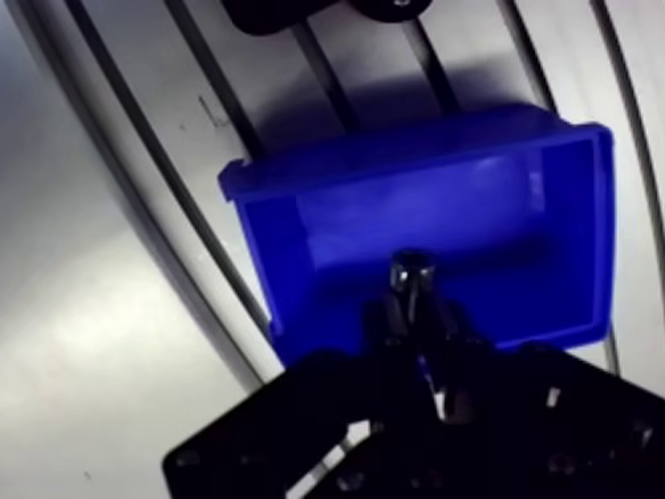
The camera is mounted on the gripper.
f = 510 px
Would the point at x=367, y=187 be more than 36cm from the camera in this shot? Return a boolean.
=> False
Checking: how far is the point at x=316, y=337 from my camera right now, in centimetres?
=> 26.0cm
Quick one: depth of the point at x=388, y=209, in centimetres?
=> 27.1cm
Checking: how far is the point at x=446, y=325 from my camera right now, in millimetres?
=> 148mm
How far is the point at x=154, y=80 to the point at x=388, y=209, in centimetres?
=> 14.3cm
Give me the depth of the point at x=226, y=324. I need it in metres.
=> 0.309m
